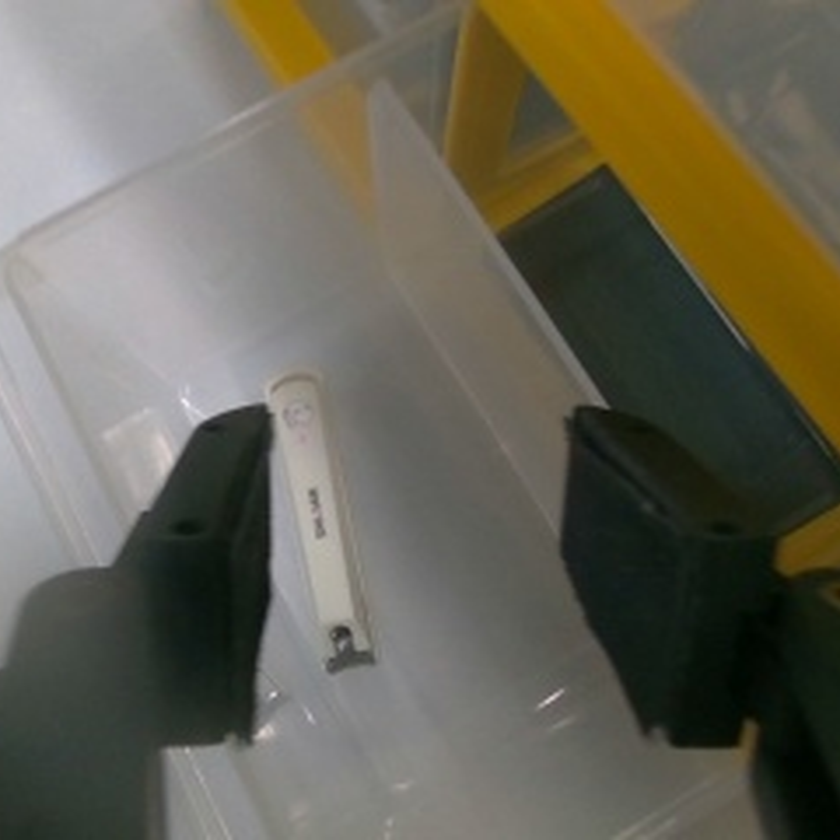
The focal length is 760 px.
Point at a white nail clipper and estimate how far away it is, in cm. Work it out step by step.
Position in the image: (295, 393)
Edges: (292, 377), (353, 661)
Apparent size = √((353 − 292)² + (661 − 377)²) = 290 px
Real size ≈ 6.6 cm
Distance = focal length × real size / apparent size = 760 × 6.6 / 290 = 17.3 cm
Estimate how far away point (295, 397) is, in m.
0.180
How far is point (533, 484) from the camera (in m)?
0.202
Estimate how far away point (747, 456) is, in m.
0.199
